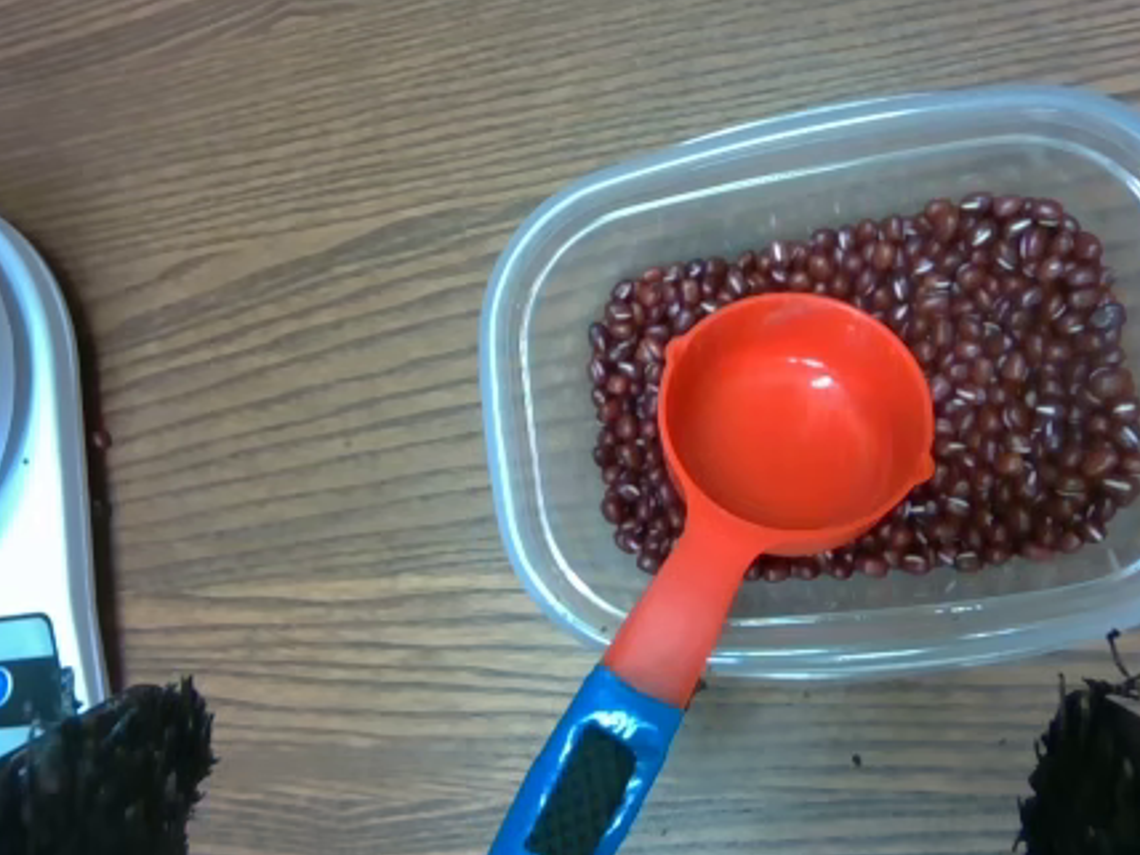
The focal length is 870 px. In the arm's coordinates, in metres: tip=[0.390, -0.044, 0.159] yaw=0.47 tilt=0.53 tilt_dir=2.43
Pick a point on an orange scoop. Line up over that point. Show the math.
Orange scoop: at (792, 384)
Going straight down, the gripper lands at: (726, 604)
Error right in the picture ≈ 0.012 m
Error up in the picture ≈ 0.051 m
Picture right, in the arm's axes = (cos(yaw), sin(yaw)) = (cos(0.47), sin(0.47)) = (0.892, 0.453)
Picture up, in the arm's axes = (-sin(yaw), cos(yaw)) = (-0.453, 0.892)
Move = error right × picture right + error up × picture up = 0.012 × (0.892, 0.453) + 0.051 × (-0.453, 0.892) = (-0.012, 0.051) m
Target = tip + move = (0.390, -0.044) + (-0.012, 0.051) = (0.378, 0.007) m
Distance to move = √((-0.012)² + 0.051²) = 0.052 m
Lined up already (within 0.02 m)? 0.052 ≥ 0.02, so no
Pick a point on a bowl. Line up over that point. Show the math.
Bowl: at (829, 166)
Going straight down, the gripper lands at: (726, 604)
Error right in the picture ≈ 0.022 m
Error up in the picture ≈ 0.096 m
Picture right, in the arm's axes = (cos(yaw), sin(yaw)) = (cos(0.47), sin(0.47)) = (0.892, 0.453)
Picture up, in the arm's axes = (-sin(yaw), cos(yaw)) = (-0.453, 0.892)
Move = error right × picture right + error up × picture up = 0.022 × (0.892, 0.453) + 0.096 × (-0.453, 0.892) = (-0.024, 0.096) m
Target = tip + move = (0.390, -0.044) + (-0.024, 0.096) = (0.366, 0.052) m
Distance to move = √((-0.024)² + 0.096²) = 0.099 m
Lined up already (within 0.02 m)? 0.099 ≥ 0.02, so no
